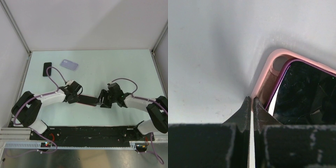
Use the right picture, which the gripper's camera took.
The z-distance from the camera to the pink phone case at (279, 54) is 5.1 inches.
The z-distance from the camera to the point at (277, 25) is 4.9 inches.
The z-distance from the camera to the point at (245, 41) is 5.0 inches.
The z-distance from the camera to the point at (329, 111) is 6.0 inches.
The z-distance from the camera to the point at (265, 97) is 5.6 inches.
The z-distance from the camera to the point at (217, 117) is 6.2 inches.
